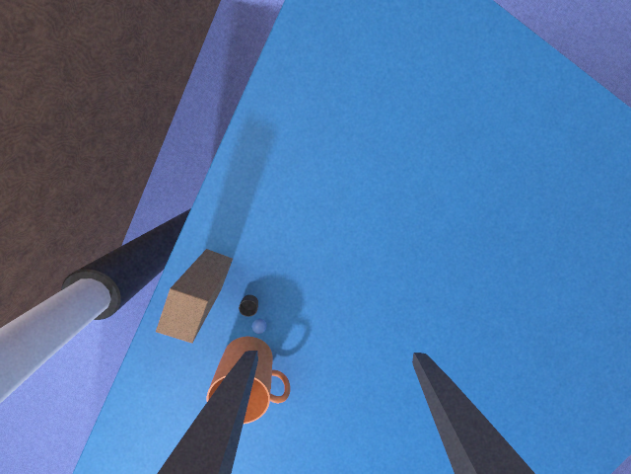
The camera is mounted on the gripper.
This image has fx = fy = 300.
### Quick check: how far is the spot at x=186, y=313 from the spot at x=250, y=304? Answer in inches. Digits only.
6.6

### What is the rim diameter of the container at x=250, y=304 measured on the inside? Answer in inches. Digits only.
1.1

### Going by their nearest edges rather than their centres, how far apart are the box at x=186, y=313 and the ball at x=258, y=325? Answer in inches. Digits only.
3.1

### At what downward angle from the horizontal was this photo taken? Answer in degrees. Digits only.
74

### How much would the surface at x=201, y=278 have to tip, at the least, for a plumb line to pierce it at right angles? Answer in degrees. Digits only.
90

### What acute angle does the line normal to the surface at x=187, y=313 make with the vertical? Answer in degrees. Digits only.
0

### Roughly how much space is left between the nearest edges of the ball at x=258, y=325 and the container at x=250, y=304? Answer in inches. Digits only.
0.6

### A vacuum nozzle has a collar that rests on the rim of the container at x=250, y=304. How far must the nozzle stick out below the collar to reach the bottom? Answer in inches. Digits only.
0.7

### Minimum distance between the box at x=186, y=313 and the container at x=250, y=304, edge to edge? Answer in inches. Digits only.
1.5

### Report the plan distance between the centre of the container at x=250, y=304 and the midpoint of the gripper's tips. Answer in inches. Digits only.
7.4

